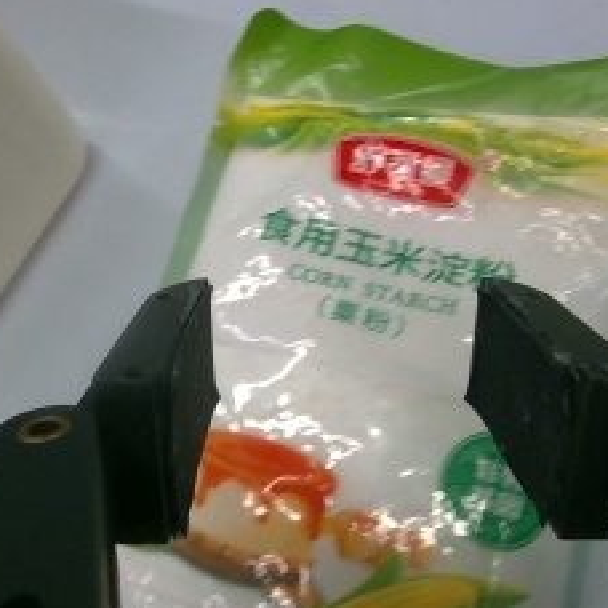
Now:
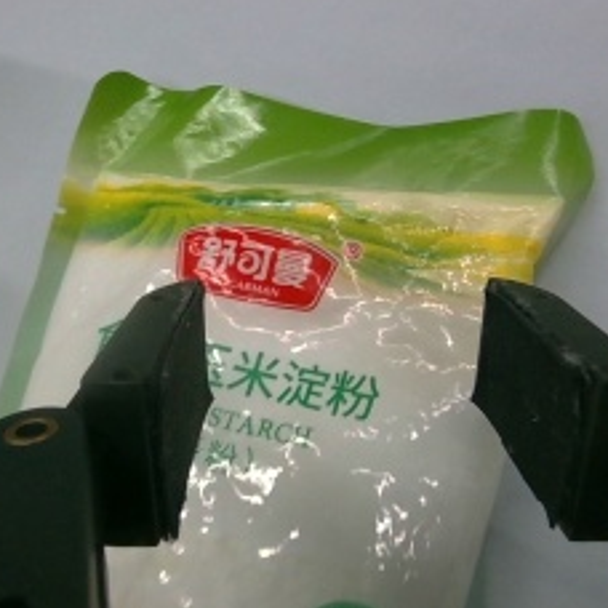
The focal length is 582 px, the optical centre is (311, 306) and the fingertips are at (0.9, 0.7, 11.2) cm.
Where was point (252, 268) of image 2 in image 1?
[400, 170]
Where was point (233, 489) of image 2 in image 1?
[390, 346]
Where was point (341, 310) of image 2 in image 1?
[481, 208]
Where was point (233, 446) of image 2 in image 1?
[387, 313]
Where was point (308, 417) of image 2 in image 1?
[452, 292]
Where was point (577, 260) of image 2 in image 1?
out of view
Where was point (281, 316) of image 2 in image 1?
[427, 210]
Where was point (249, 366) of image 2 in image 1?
[397, 251]
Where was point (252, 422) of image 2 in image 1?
[402, 295]
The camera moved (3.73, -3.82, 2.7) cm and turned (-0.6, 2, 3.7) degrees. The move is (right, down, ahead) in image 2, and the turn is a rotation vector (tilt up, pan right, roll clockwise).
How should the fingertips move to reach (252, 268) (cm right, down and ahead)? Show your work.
In image 1: (400, 170)
Lens distortion: small
Corrected for the turn = (400, 170) rotated by (0.6, -2, -3.7) degrees = (370, 159)
Shift in x = 370 - 252 = 118 px
Pixels from centre = 370 - 311 = 59 px
Depth = (focal length × move right - pixels from centre × move ahead) / shift = (582 × 3.73 - 59 × 2.7) / 118 = (2170.86 - 159.3) / 118 = 2011.56 / 118 = 17.0 cm
Right of the camera = (x - centre x) × depth / focal length = (252 - 311) × 17.0 / 582 = -1.7 cm
Down from the camera = (y - centre y) × depth / focal length = (268 - 306) × 17.0 / 582 = -1.1 cm
Offset = (right, down, depth) - fingertips = (-1.7, -1.1, 17.0) - (0.9, 0.7, 11.2) = (-2.6, -1.8, 5.8) cm
Between the fingers? no
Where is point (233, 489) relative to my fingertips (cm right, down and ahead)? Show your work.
In image 1: (390, 346)
Lens distortion: small
Corrected for the turn = (390, 346) rotated by (0.6, -2, -3.7) degrees = (372, 335)
Shift in y = 335 - 489 = -154 px
Pixels from centre = 335 - 306 = 29 px
Depth = (focal length × move down - pixels from centre × move ahead) / shift = (582 × (-3.82) - 29 × 2.7) / (-154) = (-2223.24 - 78.3) / (-154) = -2301.54 / (-154) = 14.9 cm
Right of the camera = (x - centre x) × depth / focal length = (233 - 311) × 14.9 / 582 = -2.0 cm
Down from the camera = (y - centre y) × depth / focal length = (489 - 306) × 14.9 / 582 = 4.7 cm
Offset = (right, down, depth) - fingertips = (-2.0, 4.7, 14.9) - (0.9, 0.7, 11.2) = (-2.9, 4.0, 3.7) cm
Between the fingers? no
